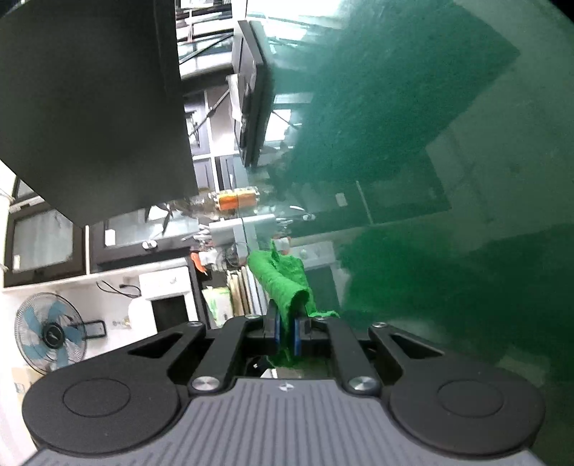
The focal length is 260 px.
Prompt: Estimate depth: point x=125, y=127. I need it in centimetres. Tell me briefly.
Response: Seen from the camera, point x=125, y=127 lies at a depth of 32.0 cm.

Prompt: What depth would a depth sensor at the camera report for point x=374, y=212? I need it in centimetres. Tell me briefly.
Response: The camera is separated from point x=374, y=212 by 13.3 cm.

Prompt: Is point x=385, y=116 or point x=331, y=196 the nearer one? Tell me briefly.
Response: Looking at point x=385, y=116 and point x=331, y=196, the camera sits closer to point x=385, y=116.

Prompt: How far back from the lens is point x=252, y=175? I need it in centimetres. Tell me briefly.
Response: The z-distance from the camera to point x=252, y=175 is 44.9 cm.

